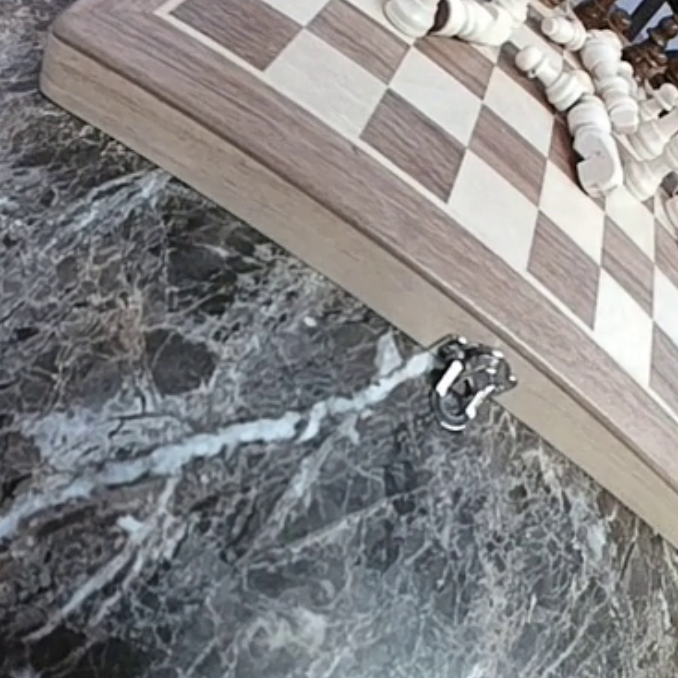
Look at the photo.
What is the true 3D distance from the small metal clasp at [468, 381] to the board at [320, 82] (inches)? About 3.7 inches
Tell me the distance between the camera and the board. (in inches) About 6.3 inches
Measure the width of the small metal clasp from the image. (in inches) About 0.9 inches
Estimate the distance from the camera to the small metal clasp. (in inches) About 6.8 inches
